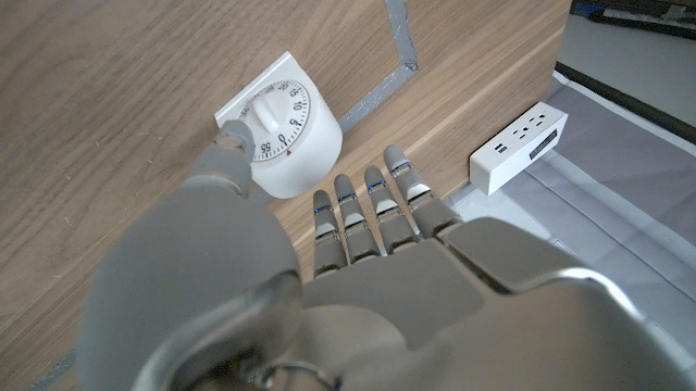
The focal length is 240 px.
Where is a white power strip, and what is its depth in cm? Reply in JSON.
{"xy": [523, 141], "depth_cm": 37.2}
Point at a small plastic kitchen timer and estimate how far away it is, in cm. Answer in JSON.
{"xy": [278, 104], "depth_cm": 16.6}
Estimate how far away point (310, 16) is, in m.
0.187
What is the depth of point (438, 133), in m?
0.334
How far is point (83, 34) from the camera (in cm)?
14.3
